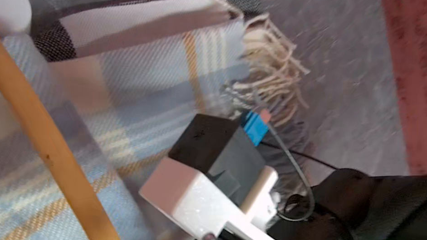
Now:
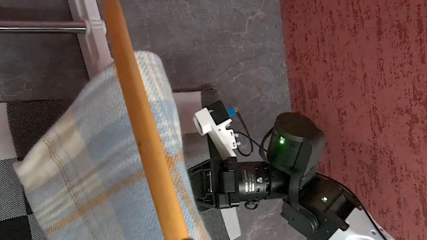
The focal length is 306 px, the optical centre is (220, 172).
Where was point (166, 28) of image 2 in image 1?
out of view
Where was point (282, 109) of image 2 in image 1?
[370, 6]
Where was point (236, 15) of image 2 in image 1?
out of view
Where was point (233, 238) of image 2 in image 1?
hidden
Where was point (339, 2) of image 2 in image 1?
out of view
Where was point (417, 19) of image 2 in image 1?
out of view
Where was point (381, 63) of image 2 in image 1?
out of view
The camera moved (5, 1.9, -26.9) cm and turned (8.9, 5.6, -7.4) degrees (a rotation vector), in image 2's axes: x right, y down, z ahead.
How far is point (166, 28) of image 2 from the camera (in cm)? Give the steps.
Same point in image 1: out of view, so can't triangulate
Depth by eye: about 58.5 cm
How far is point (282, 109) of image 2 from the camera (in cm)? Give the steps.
Same point in image 1: (370, 6)
Lens distortion: small, but non-square pixels can throw off triangulation
Depth by eye: about 80.9 cm
